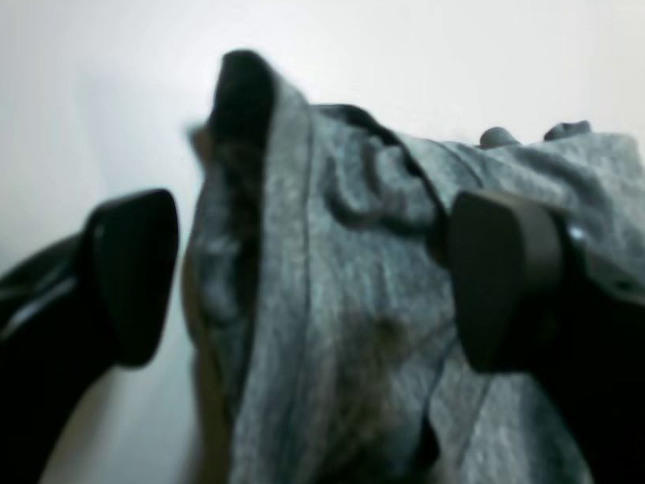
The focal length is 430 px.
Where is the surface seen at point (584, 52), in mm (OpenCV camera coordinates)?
(179, -129, 293)

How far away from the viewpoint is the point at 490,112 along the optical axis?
0.237 meters

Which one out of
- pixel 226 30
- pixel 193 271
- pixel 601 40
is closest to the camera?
pixel 193 271

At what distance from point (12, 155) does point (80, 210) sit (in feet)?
0.086

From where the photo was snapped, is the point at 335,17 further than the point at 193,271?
Yes

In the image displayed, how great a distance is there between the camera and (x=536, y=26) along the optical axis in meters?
0.274

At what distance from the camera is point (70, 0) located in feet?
0.503

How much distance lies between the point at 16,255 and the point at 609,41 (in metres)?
0.380

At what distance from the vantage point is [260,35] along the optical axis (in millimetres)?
184

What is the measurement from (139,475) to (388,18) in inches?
8.86

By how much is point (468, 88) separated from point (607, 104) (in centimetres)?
12.9

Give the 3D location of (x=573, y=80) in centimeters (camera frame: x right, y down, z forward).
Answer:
(16.3, -10.5, 27.9)

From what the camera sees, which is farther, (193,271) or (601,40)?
(601,40)

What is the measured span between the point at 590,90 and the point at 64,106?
0.307m

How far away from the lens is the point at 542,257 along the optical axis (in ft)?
0.239

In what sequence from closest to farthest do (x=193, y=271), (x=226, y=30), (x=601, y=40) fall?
(x=193, y=271) < (x=226, y=30) < (x=601, y=40)

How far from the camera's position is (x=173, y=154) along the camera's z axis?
158 mm

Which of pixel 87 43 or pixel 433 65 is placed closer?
pixel 87 43

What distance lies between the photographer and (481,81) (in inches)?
9.42

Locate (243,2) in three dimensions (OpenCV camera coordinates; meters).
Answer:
(-0.034, -0.103, 0.184)

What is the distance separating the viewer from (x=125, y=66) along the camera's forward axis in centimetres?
15.7

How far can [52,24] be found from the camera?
149mm

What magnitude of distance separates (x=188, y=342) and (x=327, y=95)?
0.120 meters
